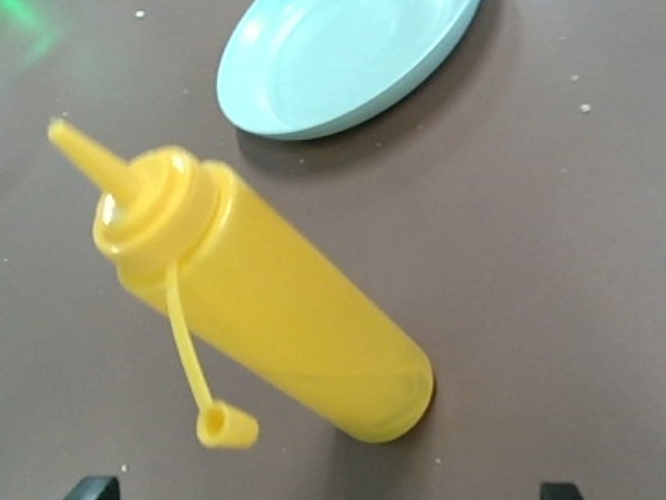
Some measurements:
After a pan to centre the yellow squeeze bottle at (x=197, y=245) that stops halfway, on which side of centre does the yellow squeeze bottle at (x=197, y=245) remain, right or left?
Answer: left
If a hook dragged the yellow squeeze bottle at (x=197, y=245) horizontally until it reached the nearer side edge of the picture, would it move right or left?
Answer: left
